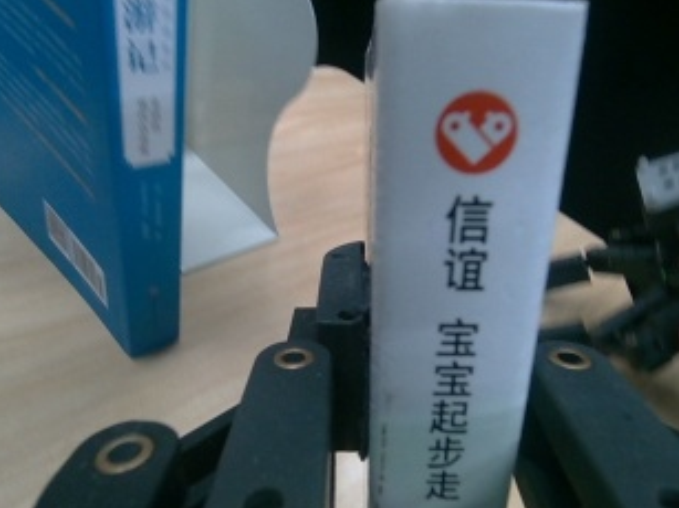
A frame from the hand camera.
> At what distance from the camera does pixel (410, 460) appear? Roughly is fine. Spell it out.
seven centimetres
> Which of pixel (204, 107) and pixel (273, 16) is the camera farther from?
pixel (204, 107)
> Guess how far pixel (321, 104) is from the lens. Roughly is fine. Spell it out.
fifty-four centimetres
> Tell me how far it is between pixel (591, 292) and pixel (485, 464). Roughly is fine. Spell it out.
thirty-nine centimetres
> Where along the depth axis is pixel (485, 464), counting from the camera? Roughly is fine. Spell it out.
seven centimetres
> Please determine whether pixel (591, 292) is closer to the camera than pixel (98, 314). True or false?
false
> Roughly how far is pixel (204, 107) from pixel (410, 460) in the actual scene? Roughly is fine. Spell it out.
thirty-six centimetres
